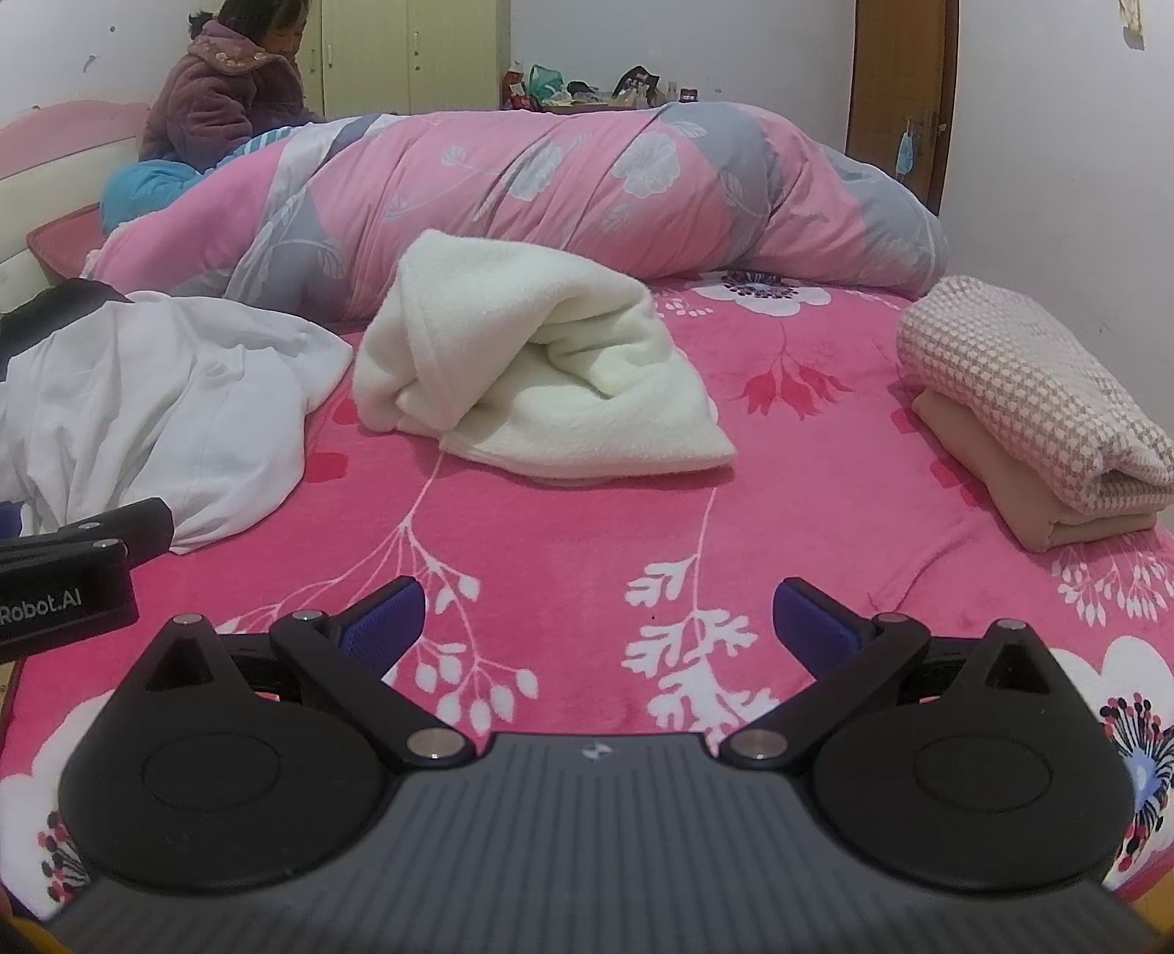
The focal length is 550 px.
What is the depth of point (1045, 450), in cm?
30.4
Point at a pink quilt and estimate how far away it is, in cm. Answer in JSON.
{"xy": [613, 607], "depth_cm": 31.7}
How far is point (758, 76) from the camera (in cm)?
200.2
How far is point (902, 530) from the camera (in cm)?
37.3
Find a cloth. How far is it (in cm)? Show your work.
Pixel: (544, 362)
Opposite edges: (525, 475), (588, 261)
Size in pixels = √((588 − 525)² + (475 − 261)²) = 223 px
Real size ≈ 17.9 cm
Distance = focal length × real size / size in pixels = 550 × 17.9 / 223 = 44.1 cm
